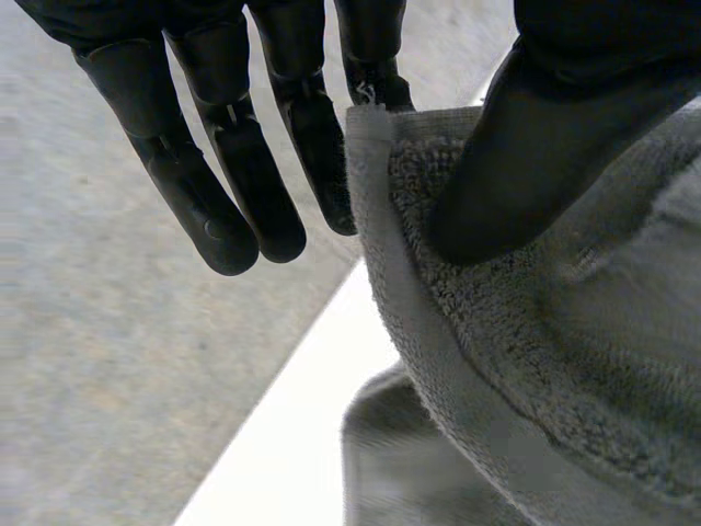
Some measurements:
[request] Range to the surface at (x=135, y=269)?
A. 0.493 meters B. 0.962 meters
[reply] A. 0.493 meters
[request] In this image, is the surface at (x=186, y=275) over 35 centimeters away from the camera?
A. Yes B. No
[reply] A. Yes
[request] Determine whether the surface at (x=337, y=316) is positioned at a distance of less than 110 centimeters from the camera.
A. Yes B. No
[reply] A. Yes
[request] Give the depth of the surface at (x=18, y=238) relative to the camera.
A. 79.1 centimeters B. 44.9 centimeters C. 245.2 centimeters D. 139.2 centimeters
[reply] B. 44.9 centimeters
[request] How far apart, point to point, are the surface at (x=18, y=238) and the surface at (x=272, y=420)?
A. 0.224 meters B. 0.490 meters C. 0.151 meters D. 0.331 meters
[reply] D. 0.331 meters
